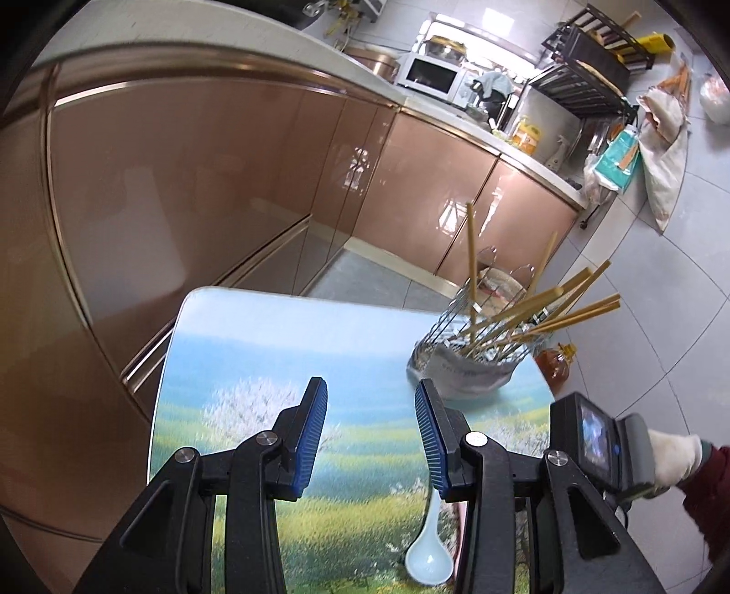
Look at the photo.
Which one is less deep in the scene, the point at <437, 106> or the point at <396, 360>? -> point at <396, 360>
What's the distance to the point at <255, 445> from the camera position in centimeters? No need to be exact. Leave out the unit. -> 7
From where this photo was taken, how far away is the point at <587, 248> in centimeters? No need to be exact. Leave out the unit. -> 85
